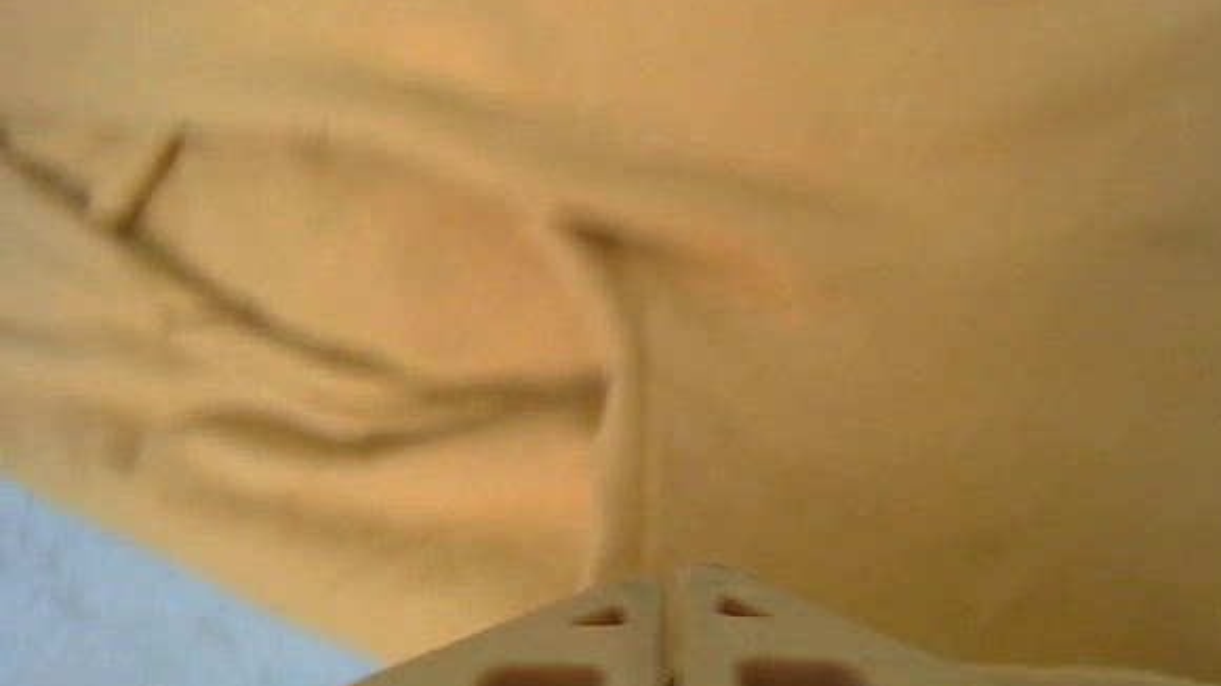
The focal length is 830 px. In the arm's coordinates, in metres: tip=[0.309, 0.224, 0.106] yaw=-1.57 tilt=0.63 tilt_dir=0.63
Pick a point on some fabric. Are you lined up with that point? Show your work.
Fabric: at (531, 203)
Going straight down, the gripper lands at: (840, 484)
Error right in the image ≈ -0.081 m
Error up in the image ≈ 0.065 m
Image right, in the arm's axes = (cos(yaw), sin(yaw)) = (cos(-1.57), sin(-1.57)) = (0.001, -1.000)
Image up, in the arm's axes = (-sin(yaw), cos(yaw)) = (1.000, 0.001)
Move = error right × image right + error up × image up = -0.081 × (0.001, -1.000) + 0.065 × (1.000, 0.001) = (0.065, 0.081) m
New position = tip + move = (0.309, 0.224) + (0.065, 0.081) = (0.374, 0.305) m
Distance to move = √(0.065² + 0.081²) = 0.104 m
Lined up (within 0.02 m)? 0.104 ≥ 0.02, so no
